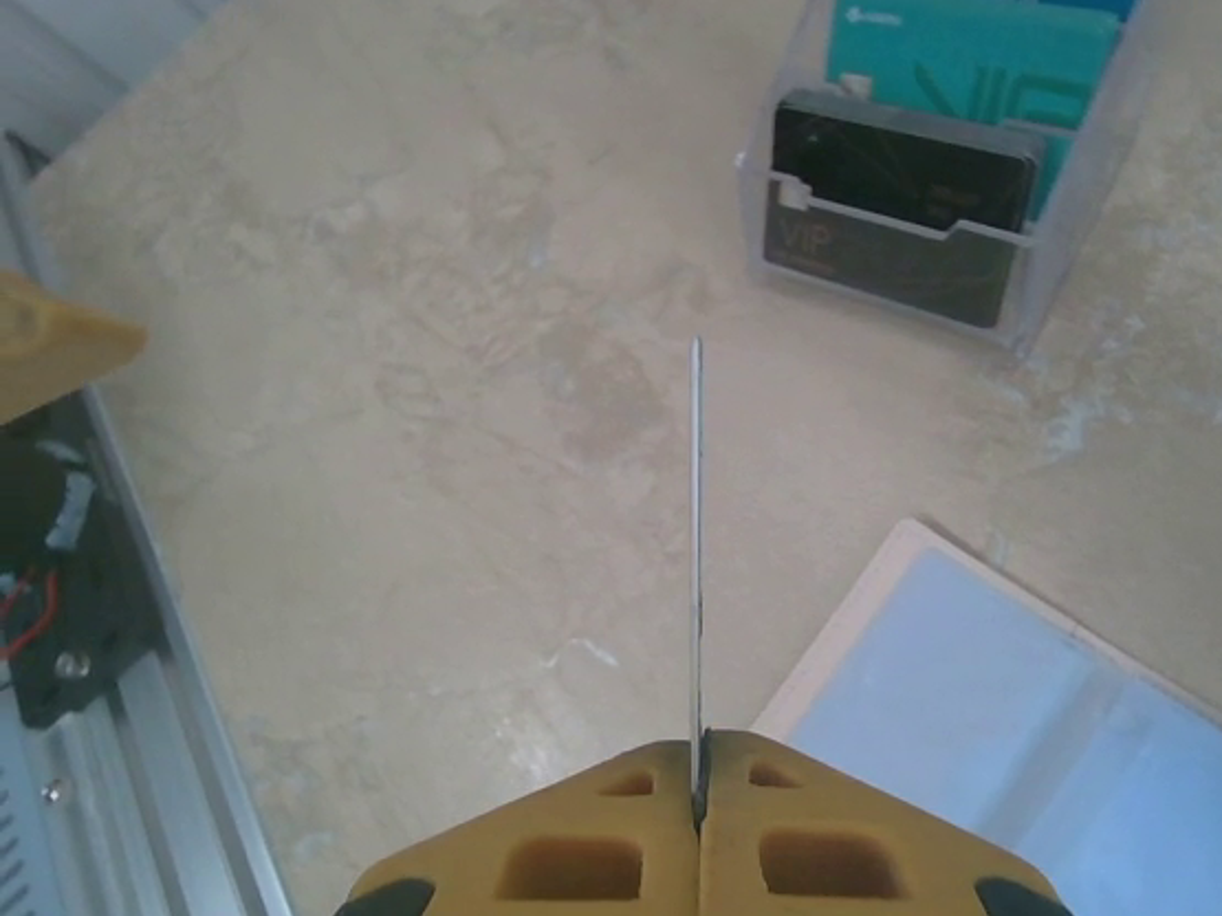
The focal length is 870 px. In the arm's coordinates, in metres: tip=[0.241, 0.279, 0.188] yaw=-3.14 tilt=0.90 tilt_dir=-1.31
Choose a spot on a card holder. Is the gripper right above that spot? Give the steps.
Card holder: at (903, 197)
Where the gripper would land: (894, 808)
Offset right in the image: about 0.021 m
Offset up in the image: about 0.176 m
Image right, in the arm's axes = (cos(yaw), sin(yaw)) = (cos(-3.14), sin(-3.14)) = (-1.000, -0.002)
Image up, in the arm's axes = (-sin(yaw), cos(yaw)) = (0.002, -1.000)
Move = offset right * image right + offset up * image up = 0.021 * (-1.000, -0.002) + 0.176 * (0.002, -1.000) = (-0.021, -0.176) m
New position = tip + move = (0.241, 0.279) + (-0.021, -0.176) = (0.220, 0.103) m
Length of the move = sqrt((-0.021)^2 + (-0.176)^2) = 0.177 m
Lined up (within 0.02 m)? 0.177 >= 0.02, so no
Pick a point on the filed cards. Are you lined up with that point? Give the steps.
Filed cards: at (969, 67)
Where the gripper would land: (894, 808)
Offset right in the image: about 0.045 m
Offset up in the image: about 0.209 m
Image right, in the arm's axes = (cos(yaw), sin(yaw)) = (cos(-3.14), sin(-3.14)) = (-1.000, -0.002)
Image up, in the arm's axes = (-sin(yaw), cos(yaw)) = (0.002, -1.000)
Move = offset right * image right + offset up * image up = 0.045 * (-1.000, -0.002) + 0.209 * (0.002, -1.000) = (-0.045, -0.209) m
New position = tip + move = (0.241, 0.279) + (-0.045, -0.209) = (0.196, 0.070) m
Length of the move = sqrt((-0.045)^2 + (-0.209)^2) = 0.214 m
Lined up (within 0.02 m)? 0.214 >= 0.02, so no
